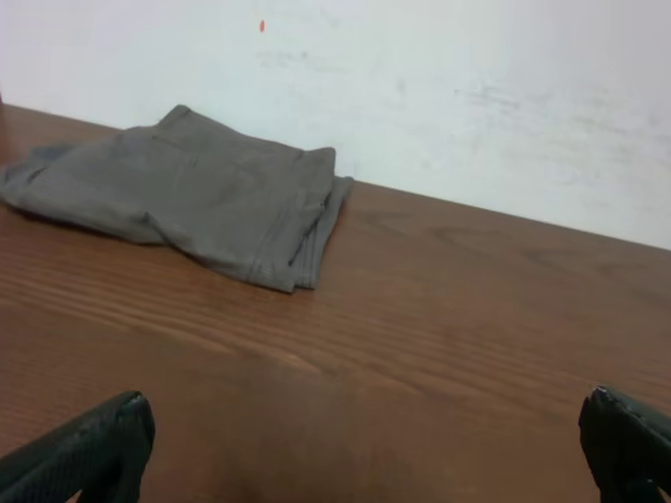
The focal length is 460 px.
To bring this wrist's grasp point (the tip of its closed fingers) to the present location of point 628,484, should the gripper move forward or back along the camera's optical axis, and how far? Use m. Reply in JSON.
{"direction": "back", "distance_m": 0.020}

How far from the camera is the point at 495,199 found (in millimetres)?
582

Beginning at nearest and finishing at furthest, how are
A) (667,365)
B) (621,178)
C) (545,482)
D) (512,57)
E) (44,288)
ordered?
(545,482) < (44,288) < (667,365) < (512,57) < (621,178)

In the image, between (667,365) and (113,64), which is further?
(113,64)

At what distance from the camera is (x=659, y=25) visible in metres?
0.456

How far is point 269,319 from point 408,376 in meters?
0.115

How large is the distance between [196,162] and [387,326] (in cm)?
25.9

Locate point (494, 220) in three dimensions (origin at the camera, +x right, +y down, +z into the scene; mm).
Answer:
(205, -40, 571)

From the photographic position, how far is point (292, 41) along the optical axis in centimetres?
51.7

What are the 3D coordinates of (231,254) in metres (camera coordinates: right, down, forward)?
(-0.085, 0.003, 0.381)

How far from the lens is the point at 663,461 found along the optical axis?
6.5cm

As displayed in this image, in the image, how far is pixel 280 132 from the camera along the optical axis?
57.4 cm

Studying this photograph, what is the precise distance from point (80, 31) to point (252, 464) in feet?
1.753

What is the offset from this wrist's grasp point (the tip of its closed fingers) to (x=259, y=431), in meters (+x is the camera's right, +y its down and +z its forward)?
(-0.051, 0.074, 0.180)

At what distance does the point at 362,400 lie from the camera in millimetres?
305

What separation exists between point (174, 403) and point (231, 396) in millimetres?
34

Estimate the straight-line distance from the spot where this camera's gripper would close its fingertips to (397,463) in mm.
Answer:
201

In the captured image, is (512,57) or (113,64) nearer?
(512,57)

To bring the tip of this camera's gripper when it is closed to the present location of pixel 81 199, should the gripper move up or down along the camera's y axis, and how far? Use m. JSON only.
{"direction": "up", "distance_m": 0.078}

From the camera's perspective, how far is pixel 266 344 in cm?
33.4

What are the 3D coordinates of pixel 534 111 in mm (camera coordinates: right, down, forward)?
(235, -166, 518)

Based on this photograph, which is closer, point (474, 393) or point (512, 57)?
point (474, 393)

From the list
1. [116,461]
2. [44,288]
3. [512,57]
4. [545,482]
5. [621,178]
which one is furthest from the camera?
[621,178]

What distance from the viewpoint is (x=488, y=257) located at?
0.489 m

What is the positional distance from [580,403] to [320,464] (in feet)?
0.682

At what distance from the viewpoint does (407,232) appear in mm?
506

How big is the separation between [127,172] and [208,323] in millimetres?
178
